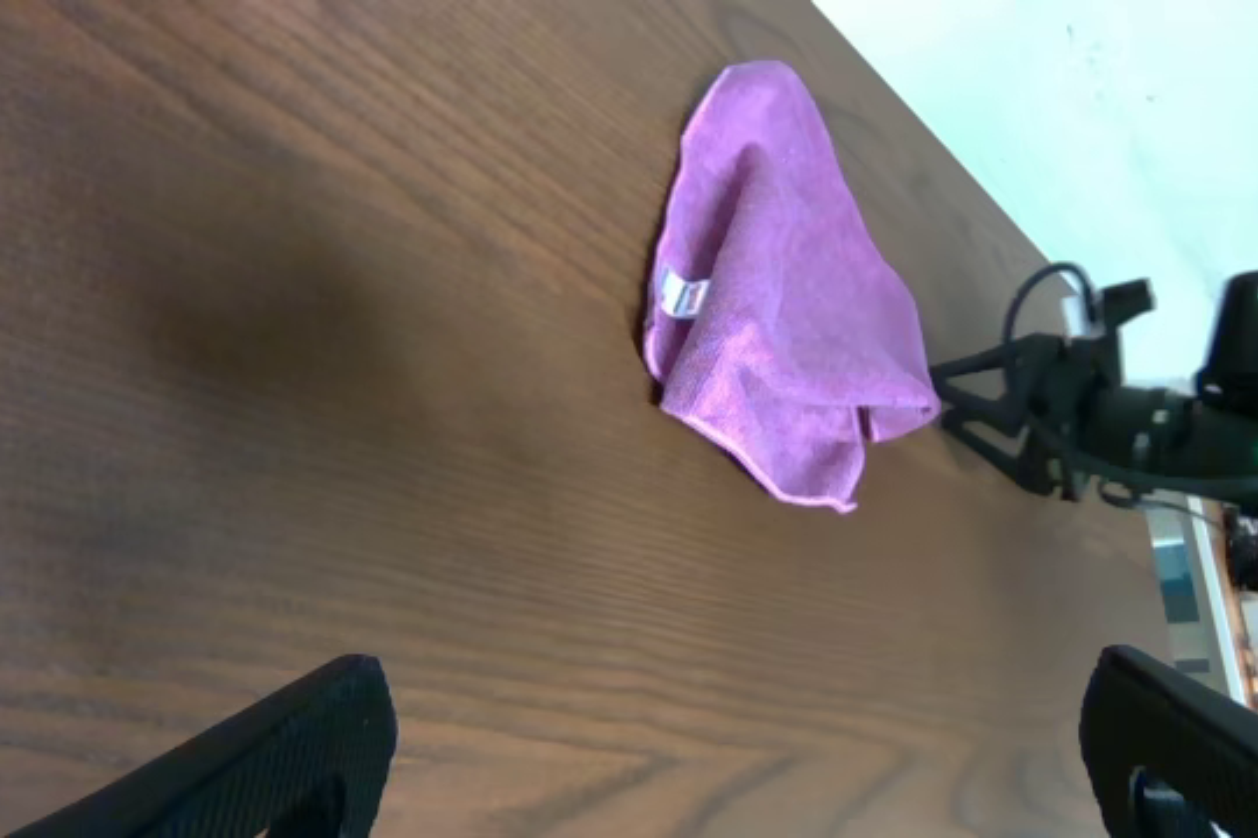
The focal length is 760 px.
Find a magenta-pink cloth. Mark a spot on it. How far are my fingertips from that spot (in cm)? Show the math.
Where the fingertips would meet: pixel (716, 688), depth ~ 9.5 cm
Magenta-pink cloth: pixel (793, 371), depth ~ 37.2 cm
Ahead = object depth - fingertip depth = 37.2 - 9.5 = 27.7 cm
Right of the fingertips ~ 3.5 cm
Down from the fingertips ~ -5.8 cm
Total distance = sqrt(ahead**2 + right**2 + down**2) = sqrt(27.7**2 + 3.5**2 + (-5.8)**2) = 28.5 cm
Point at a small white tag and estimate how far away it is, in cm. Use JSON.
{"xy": [683, 294], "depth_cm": 36.4}
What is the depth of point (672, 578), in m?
0.33
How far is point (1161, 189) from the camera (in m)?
0.83
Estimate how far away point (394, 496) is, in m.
0.24
